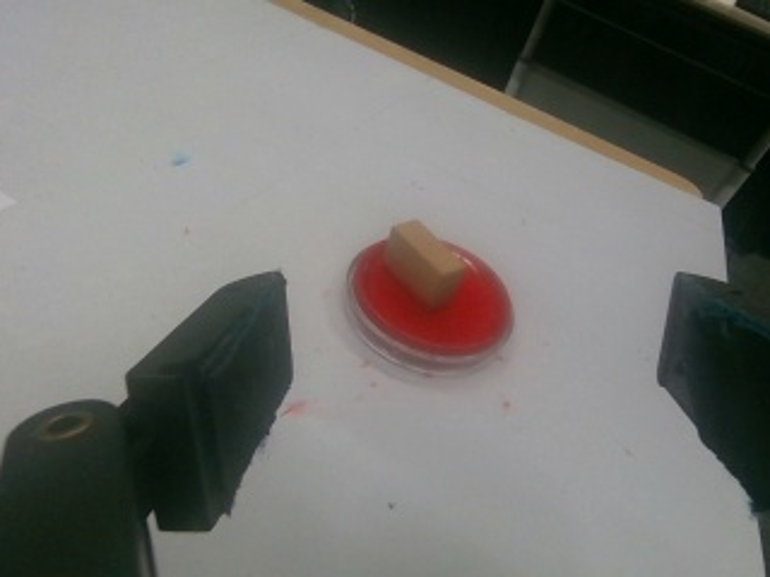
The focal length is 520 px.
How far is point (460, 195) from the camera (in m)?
0.341
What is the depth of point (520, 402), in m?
0.229
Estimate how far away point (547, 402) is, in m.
0.234
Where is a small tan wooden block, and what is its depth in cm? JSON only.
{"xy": [427, 268], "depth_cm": 22.0}
